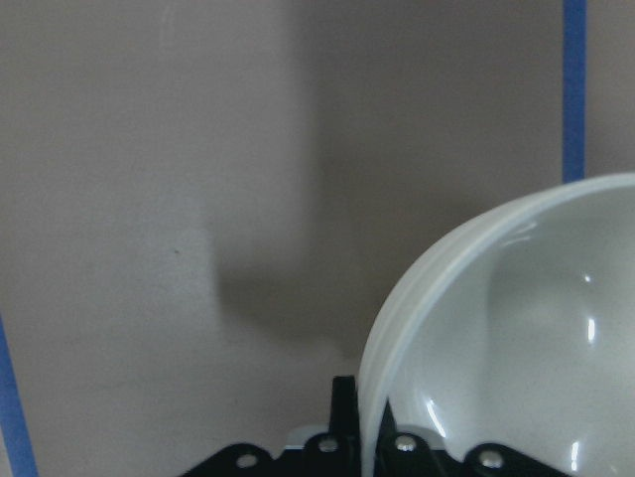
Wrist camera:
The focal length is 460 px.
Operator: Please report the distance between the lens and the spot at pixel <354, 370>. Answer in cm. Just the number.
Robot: 19.7
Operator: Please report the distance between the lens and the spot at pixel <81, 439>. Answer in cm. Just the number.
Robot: 19.0
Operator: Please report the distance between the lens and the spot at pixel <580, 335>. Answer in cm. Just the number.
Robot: 19.0
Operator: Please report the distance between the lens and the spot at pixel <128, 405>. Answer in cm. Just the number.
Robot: 18.9
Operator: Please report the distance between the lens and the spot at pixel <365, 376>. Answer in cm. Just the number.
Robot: 13.5
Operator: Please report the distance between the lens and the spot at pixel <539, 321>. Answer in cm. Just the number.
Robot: 19.1
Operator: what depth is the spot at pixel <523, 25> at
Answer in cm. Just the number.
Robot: 18.0
